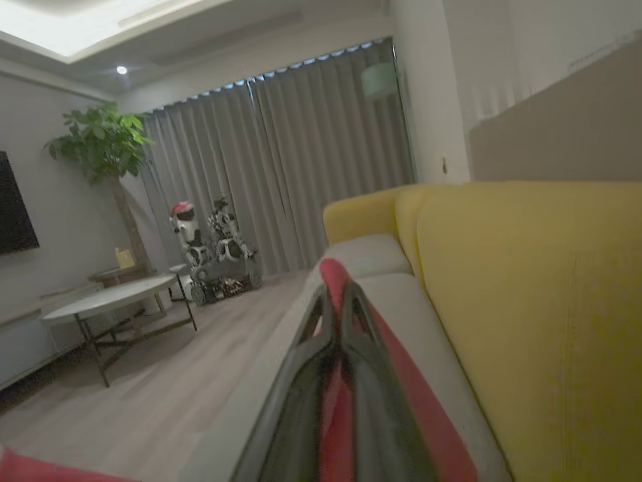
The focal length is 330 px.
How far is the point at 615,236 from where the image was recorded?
31.1cm

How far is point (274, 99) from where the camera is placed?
3.60 m

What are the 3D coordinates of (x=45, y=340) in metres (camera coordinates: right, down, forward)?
(-1.785, 0.641, 2.104)

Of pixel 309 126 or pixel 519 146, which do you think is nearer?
pixel 519 146

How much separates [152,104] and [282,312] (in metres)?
2.85

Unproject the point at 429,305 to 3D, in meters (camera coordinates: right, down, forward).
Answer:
(0.363, 0.216, 1.072)

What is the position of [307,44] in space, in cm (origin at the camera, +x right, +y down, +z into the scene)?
(-13.3, -194.5, 341.9)

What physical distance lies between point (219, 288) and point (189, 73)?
228.6cm

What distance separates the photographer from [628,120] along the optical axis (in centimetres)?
55.8

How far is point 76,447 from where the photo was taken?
129.8 cm

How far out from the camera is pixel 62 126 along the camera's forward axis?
308.6cm

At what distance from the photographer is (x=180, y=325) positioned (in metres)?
2.40

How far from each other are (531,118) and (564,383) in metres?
0.83

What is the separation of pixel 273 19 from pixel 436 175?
2154mm

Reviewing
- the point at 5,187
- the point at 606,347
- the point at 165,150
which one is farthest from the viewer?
the point at 165,150

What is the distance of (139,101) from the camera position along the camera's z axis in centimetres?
375.9

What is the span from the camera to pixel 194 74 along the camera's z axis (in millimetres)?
3631

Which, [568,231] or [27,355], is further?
[27,355]

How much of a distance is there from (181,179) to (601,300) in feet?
13.42

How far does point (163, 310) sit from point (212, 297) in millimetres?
475

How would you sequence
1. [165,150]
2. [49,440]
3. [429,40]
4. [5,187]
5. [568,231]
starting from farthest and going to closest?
[165,150] > [5,187] > [429,40] > [49,440] > [568,231]

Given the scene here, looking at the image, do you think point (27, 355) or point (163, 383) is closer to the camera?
point (163, 383)

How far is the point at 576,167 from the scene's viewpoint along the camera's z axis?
0.73m
